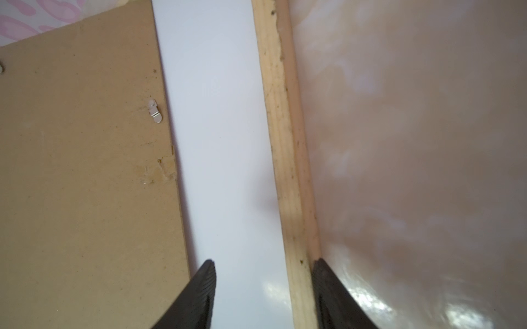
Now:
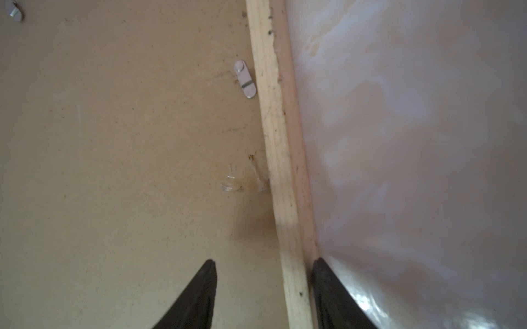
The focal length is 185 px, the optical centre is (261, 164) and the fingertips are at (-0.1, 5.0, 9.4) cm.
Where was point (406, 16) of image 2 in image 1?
[359, 10]
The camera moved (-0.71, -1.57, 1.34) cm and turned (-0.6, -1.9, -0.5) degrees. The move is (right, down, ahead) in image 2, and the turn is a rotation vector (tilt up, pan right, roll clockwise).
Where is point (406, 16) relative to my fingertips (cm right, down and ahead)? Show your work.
In image 1: (359, 10)
Lens distortion: small
Corrected for the turn = (359, 10) rotated by (0.6, 1.9, 0.5) degrees = (369, 5)
Parallax in x = 369 − 406 = -37 px
Pixels from centre = 369 − 261 = 108 px
Depth = (focal length × move right − pixels from centre × move ahead) ÷ parallax = (185 × (-0.71) − 108 × 1.34) ÷ (-37) = (-131.35 − 144.72) ÷ (-37) = -276.07 ÷ (-37) = 7.5 cm
Right of the camera ≈ 5.9 cm
Down from the camera ≈ -5.7 cm
Offset = (right, down, depth) − fingertips = (5.9, -5.7, 7.5) − (-0.1, 5.0, 9.4) = (6.0, -10.7, -1.9) cm
Is that point where the fingertips would close? no
